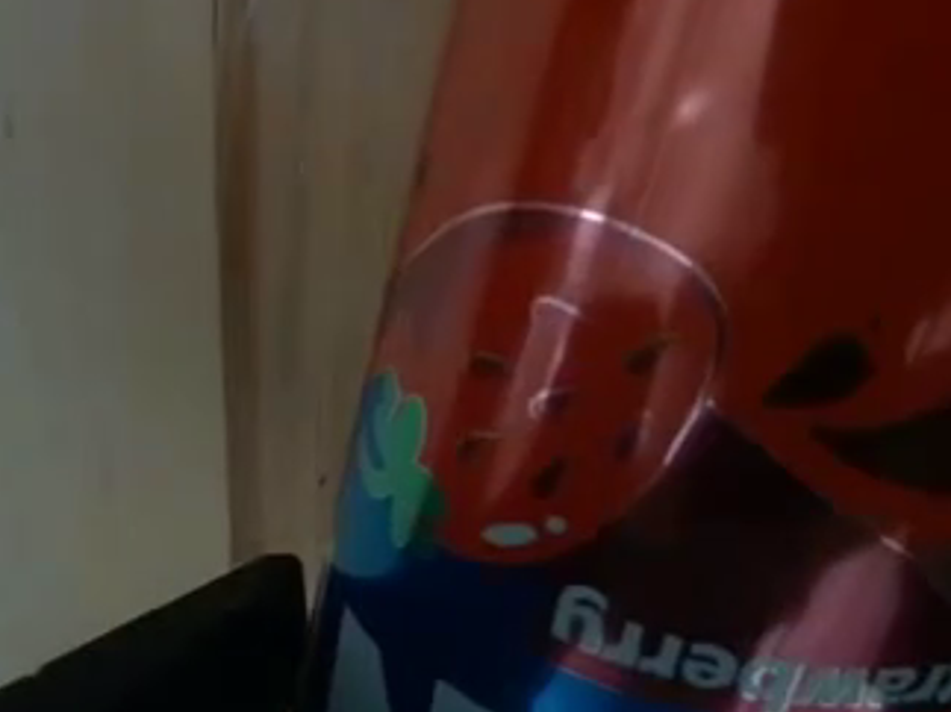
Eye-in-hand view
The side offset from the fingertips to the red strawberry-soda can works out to 10 millimeters right.
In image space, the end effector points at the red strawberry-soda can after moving up.
